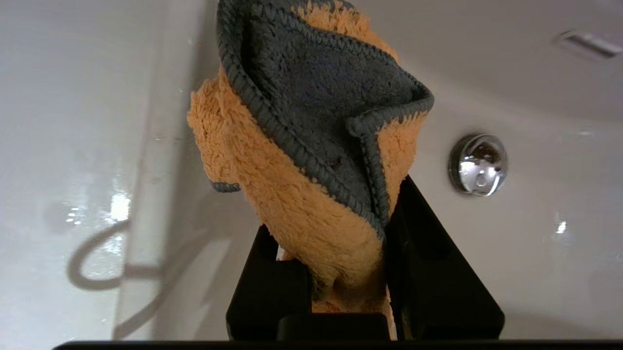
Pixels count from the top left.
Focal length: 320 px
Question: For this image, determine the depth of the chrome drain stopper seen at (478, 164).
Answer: The scene depth at the chrome drain stopper seen at (478, 164) is 32.2 centimeters.

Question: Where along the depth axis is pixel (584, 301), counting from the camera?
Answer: As far as I can tell, pixel (584, 301) is 38.4 centimeters from the camera.

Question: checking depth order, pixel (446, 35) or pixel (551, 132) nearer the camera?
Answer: From the camera's viewpoint, the closer of pixel (446, 35) and pixel (551, 132) is pixel (446, 35).

